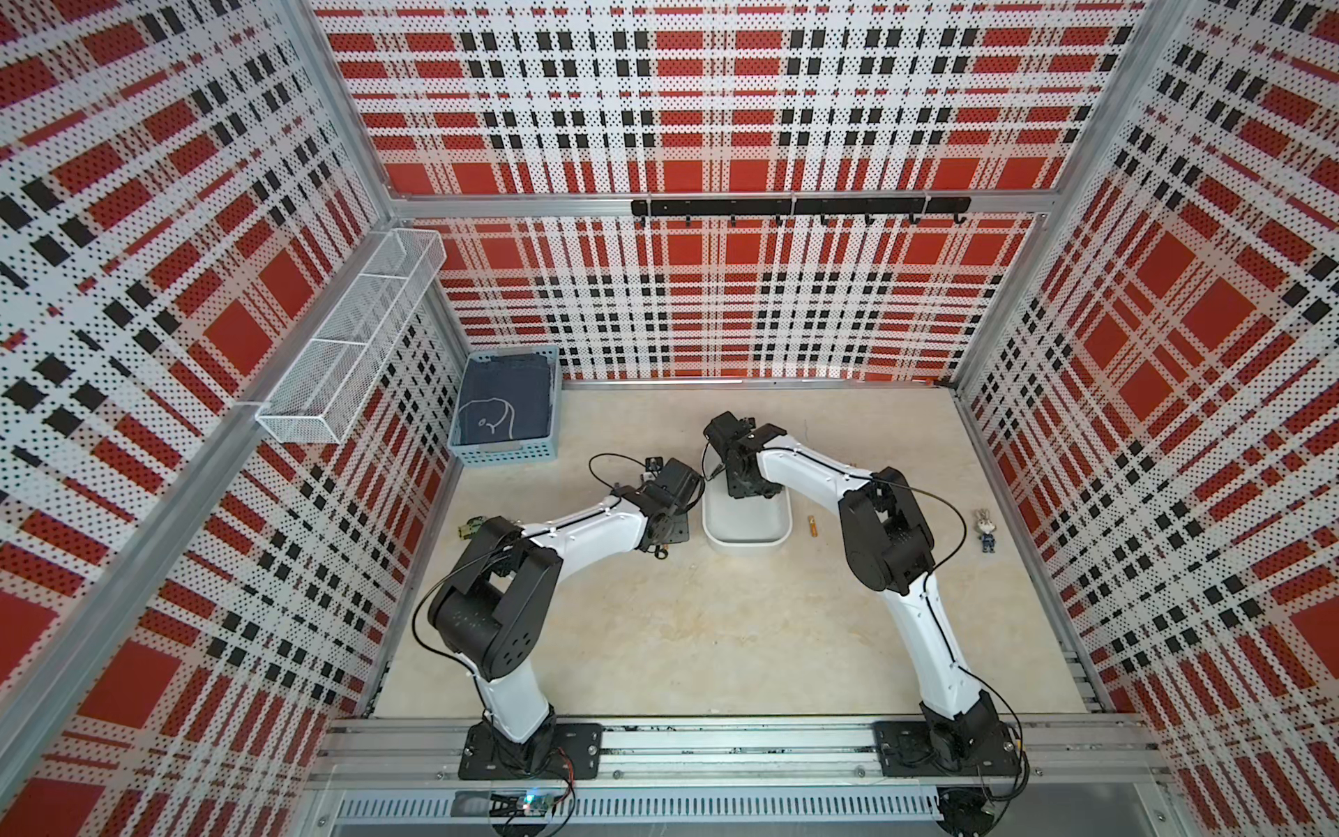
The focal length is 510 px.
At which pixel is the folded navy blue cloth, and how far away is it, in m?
(504, 397), 1.098 m
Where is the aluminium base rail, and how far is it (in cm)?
(657, 779), 74.4 cm
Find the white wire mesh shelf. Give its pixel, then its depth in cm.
(319, 400), 69.4 cm
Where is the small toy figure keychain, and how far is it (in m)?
(984, 526), 0.962 m
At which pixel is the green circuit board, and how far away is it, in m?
(525, 802), 0.705 m
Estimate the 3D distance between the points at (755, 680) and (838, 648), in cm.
15.0
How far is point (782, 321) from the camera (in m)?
1.171
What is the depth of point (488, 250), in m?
1.002
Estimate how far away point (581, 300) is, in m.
1.109
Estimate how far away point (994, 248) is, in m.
1.008
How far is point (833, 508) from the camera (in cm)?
65.2
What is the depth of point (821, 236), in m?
0.993
